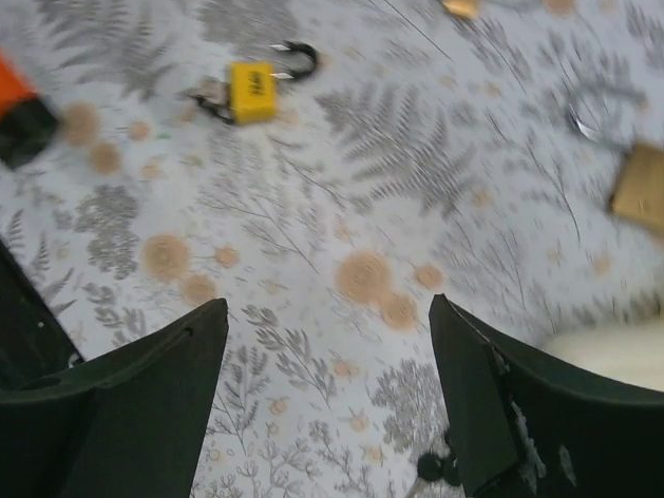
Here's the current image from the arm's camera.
Could you check if point 591,400 is closer to the camera than 100 mm?
Answer:
yes
Is point 650,332 in excess of 700 mm from the lens?
Answer:
no
Is point 36,363 out past 200 mm from the camera?
Answer:
yes
Point 471,442 — depth in mm? Leave out the unit.
Answer:
106
How far away from the viewer does point 159,69 sit in mm? Leave out the unit.
Answer:
373
Camera distance of point 353,134 in mm? Leave out the unit.
Answer:
362
Range to point 650,288 in mm? Leave out the unit.
Answer:
342
Point 471,442 and point 650,332: distance in mm? Leave out the unit.
Answer:
254
